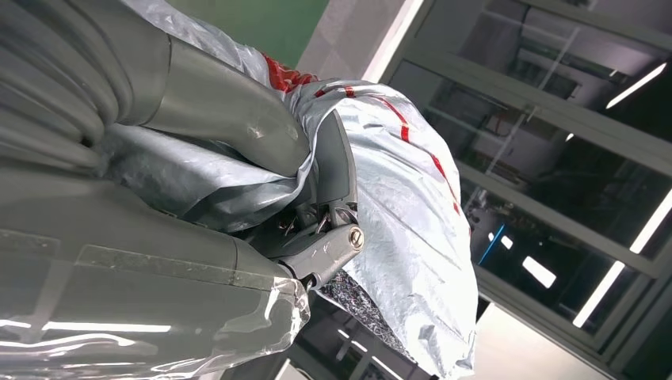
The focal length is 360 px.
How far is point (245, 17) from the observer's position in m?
0.60

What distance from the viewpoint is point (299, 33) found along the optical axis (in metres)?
0.73

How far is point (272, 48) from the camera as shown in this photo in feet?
2.28
